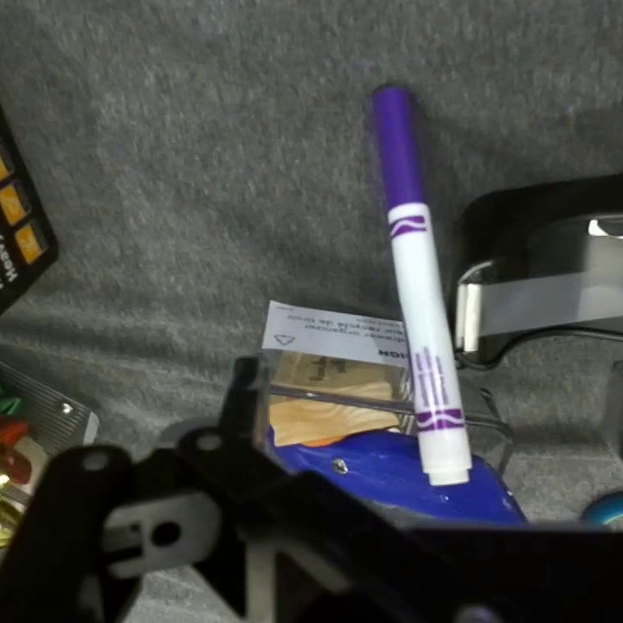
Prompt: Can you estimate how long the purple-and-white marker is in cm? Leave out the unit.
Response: 14.8

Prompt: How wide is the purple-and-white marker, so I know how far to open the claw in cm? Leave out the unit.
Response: 1.5

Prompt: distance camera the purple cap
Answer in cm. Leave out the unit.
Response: 24.0

